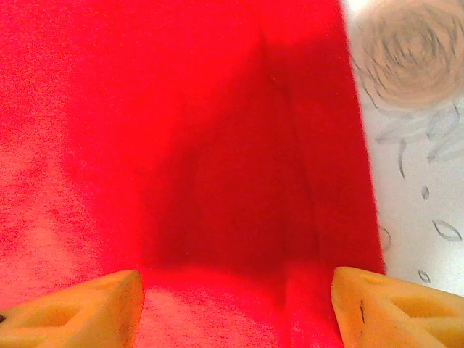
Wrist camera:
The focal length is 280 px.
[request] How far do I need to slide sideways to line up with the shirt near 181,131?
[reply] Left: 2 centimetres.
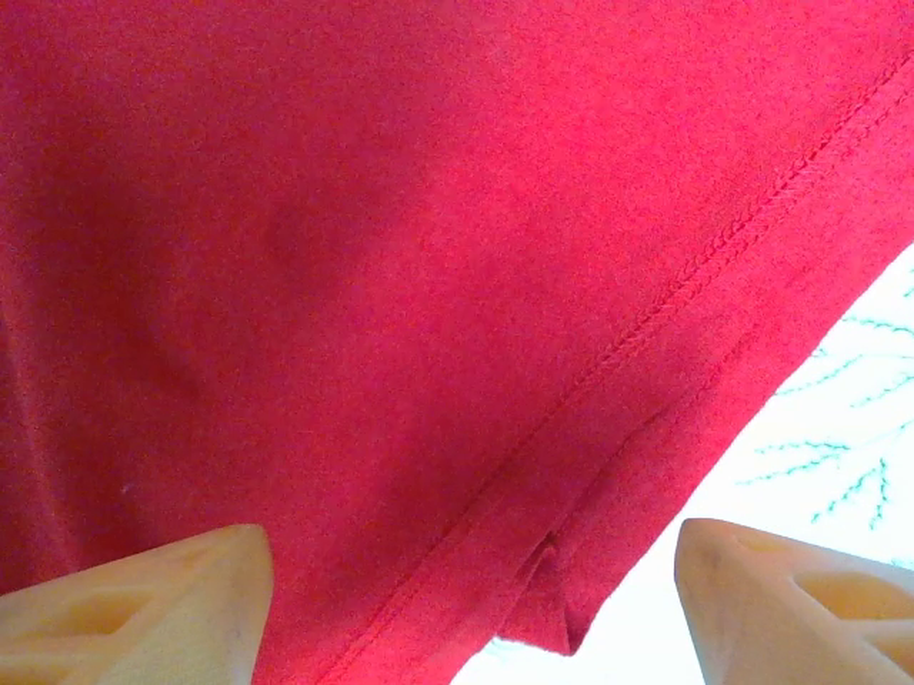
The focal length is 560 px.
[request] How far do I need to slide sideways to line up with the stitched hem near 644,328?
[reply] Right: 4 centimetres.
